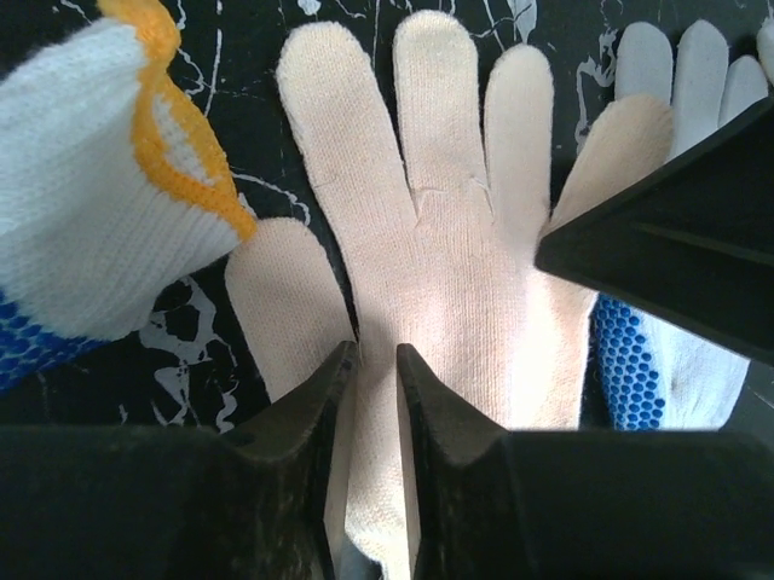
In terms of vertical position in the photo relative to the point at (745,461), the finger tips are further up.
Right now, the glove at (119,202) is 83 millimetres from the gripper tips.
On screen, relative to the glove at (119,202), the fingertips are lower.
